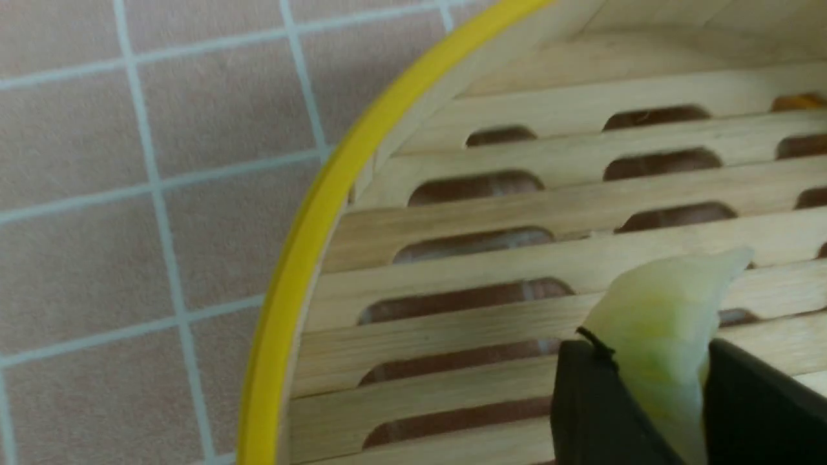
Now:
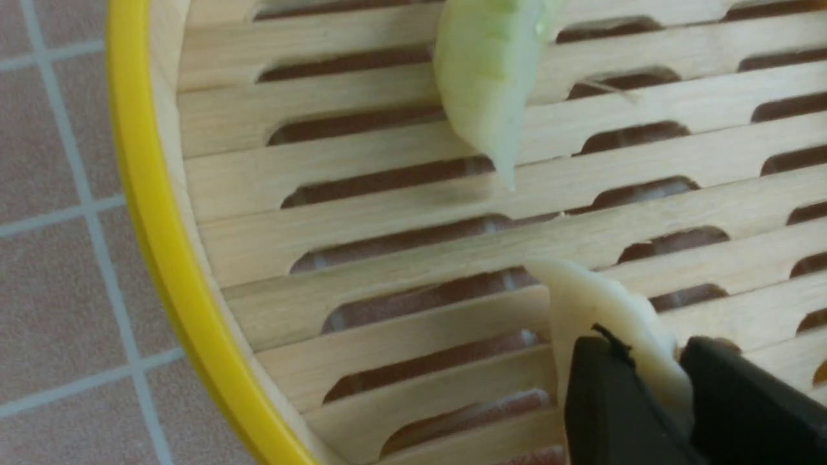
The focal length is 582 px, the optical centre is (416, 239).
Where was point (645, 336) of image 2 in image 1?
moved
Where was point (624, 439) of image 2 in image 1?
on the gripper
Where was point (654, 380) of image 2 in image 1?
on the gripper
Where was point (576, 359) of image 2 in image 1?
on the gripper
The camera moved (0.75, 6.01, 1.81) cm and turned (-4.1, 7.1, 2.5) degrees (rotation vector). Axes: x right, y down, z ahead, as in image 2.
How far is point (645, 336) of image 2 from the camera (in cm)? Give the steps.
Same point in image 1: it moved, so can't triangulate
Depth by eye ~ 10.9 cm
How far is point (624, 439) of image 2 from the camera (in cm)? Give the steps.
Same point in image 1: it moves with the camera, so can't triangulate
Depth by eye ~ 8.4 cm
